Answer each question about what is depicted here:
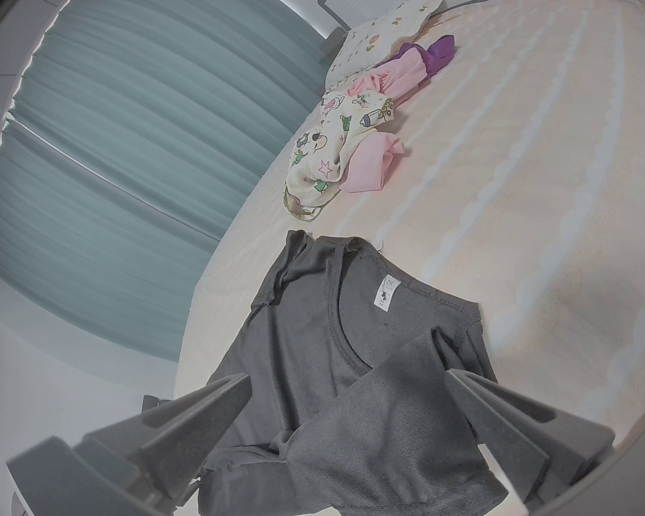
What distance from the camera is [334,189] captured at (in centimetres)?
34.8

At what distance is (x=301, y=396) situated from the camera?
204 millimetres

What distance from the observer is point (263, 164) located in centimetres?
149.8

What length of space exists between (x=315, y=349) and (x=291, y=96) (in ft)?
5.570

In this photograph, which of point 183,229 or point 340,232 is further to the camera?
point 183,229

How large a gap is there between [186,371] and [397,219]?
91.5cm

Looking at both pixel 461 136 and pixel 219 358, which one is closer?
pixel 461 136

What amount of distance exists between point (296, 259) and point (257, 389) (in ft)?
0.650

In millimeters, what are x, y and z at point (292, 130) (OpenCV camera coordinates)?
(-231, -937, 1450)

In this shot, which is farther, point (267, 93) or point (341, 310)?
point (267, 93)

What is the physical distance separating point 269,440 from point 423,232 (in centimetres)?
29.5

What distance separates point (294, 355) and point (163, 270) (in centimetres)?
190.2

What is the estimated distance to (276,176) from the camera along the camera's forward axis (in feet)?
2.808

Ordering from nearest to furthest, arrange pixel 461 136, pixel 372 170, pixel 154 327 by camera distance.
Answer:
pixel 461 136 < pixel 372 170 < pixel 154 327

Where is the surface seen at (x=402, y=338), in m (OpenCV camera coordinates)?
(0.065, 0.065, 0.158)

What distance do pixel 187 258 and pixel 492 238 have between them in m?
1.961

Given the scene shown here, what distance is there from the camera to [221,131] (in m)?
1.295

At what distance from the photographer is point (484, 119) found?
182 mm

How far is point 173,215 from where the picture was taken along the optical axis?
1428 mm

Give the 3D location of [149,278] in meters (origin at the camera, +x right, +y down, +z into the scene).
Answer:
(-1.520, 0.156, 1.576)

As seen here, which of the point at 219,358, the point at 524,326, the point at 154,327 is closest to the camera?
the point at 524,326

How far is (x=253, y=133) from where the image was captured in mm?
1375

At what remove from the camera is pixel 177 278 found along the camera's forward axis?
1.685 metres
